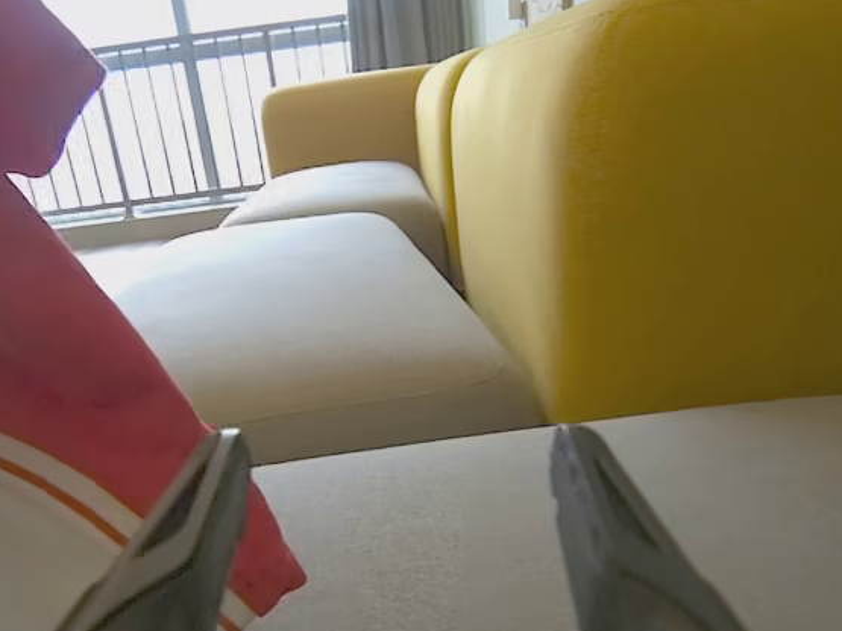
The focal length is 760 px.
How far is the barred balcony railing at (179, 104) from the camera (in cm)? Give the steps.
Physical size ≈ 72.6 cm
Endpoints: (170, 38), (193, 202)
Size in pixels = √((193 - 170)² + (202 - 38)²) = 166 px
Depth = focal length × physical size / size in pixels = 760 × 72.6 / 166 = 332.4 cm
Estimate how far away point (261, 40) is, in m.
3.33
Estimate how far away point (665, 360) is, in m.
0.64
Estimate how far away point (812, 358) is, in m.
0.62
